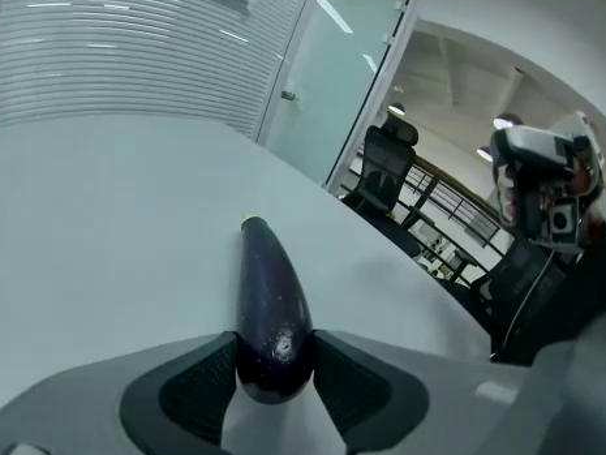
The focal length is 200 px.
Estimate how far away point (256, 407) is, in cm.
10.4
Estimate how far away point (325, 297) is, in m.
0.199
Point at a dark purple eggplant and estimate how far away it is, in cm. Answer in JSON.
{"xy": [274, 327], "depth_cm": 9.4}
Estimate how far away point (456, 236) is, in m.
3.485
